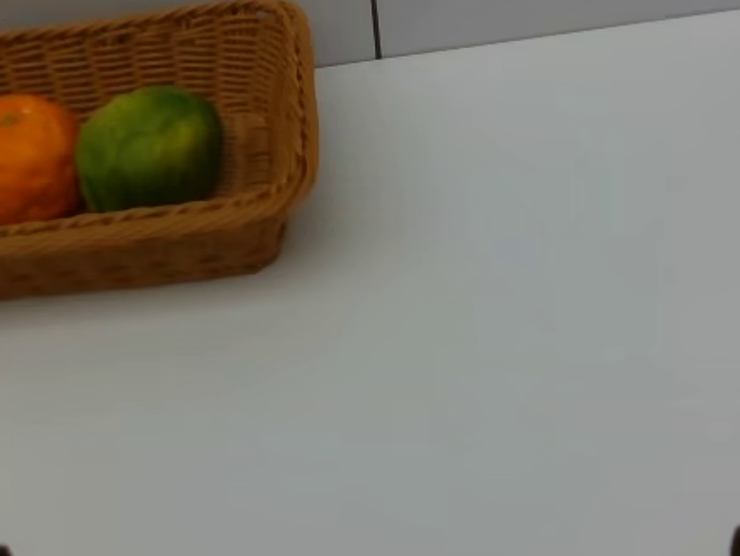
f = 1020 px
the light basket at (48, 261) depth (from camera) (meters) = 0.504
the point at (307, 408) camera distance (meters) = 0.481
the point at (19, 546) camera depth (meters) = 0.441
the point at (202, 476) depth from viewpoint (meters) = 0.458
